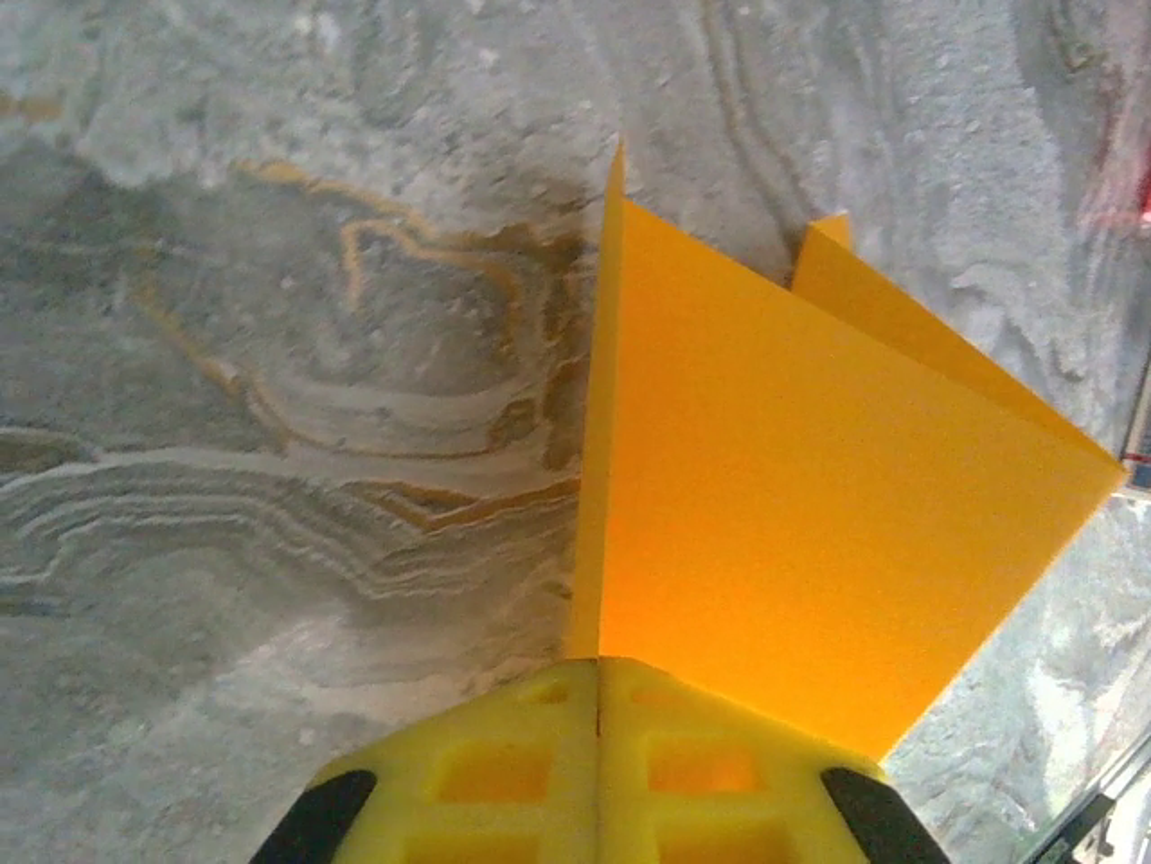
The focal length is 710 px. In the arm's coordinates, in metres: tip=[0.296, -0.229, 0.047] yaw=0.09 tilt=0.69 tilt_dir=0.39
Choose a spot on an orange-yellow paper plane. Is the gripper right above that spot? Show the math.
Orange-yellow paper plane: pixel (824, 495)
Spot straight below the gripper: (472, 603)
Error right in the picture ≈ 0.053 m
Error up in the picture ≈ 0.014 m
Picture right, in the arm's axes = (cos(yaw), sin(yaw)) = (cos(0.09), sin(0.09)) = (0.996, 0.090)
Picture up, in the arm's axes = (-sin(yaw), cos(yaw)) = (-0.090, 0.996)
Move = error right * picture right + error up * picture up = 0.053 * (0.996, 0.090) + 0.014 * (-0.090, 0.996) = (0.052, 0.019) m
Goal = tip + move = (0.296, -0.229) + (0.052, 0.019) = (0.348, -0.210) m
Distance to move = sqrt(0.052^2 + 0.019^2) = 0.055 m
Lined up (within 0.02 m)? 0.055 >= 0.02, so no
